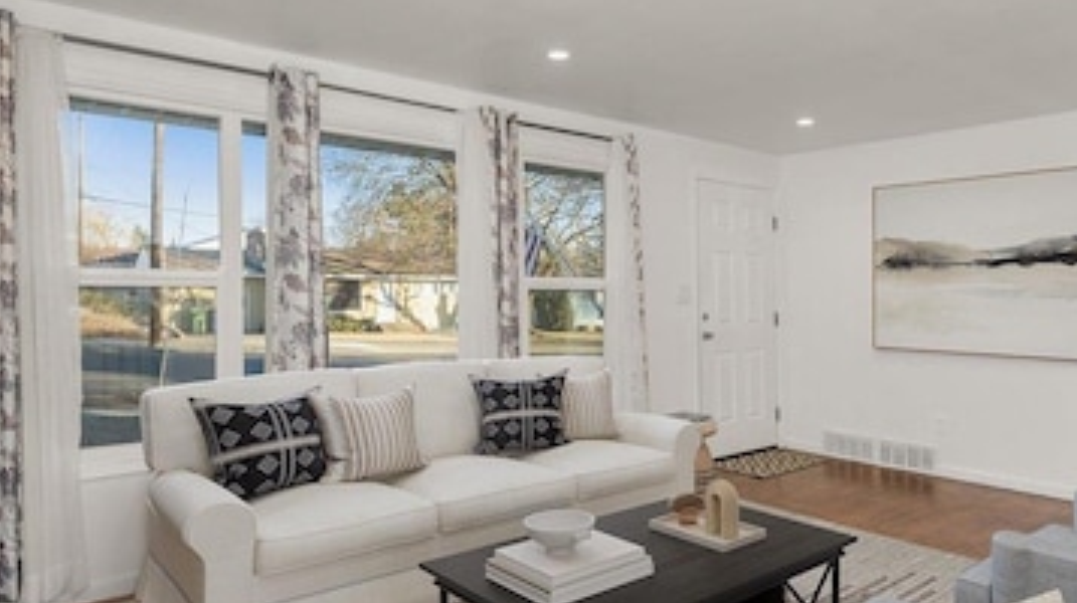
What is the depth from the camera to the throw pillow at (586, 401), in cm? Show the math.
Opposite edges: (591, 370), (590, 440)
Real size across the line of sight ≈ 35.9 cm
Size in pixels = sqrt((591 - 590)^2 + (440 - 370)^2) = 70 px
Focal length ≈ 800 px
Depth = focal length * real size / size in pixels = 800 * 35.9 / 70 = 410.3 cm
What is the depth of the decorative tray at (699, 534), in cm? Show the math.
Opposite edges: (648, 524), (765, 536)
Real size across the line of sight ≈ 40.3 cm
Size in pixels = sqrt((765 - 648)^2 + (536 - 524)^2) = 118 px
Depth = focal length * real size / size in pixels = 800 * 40.3 / 118 = 273.2 cm
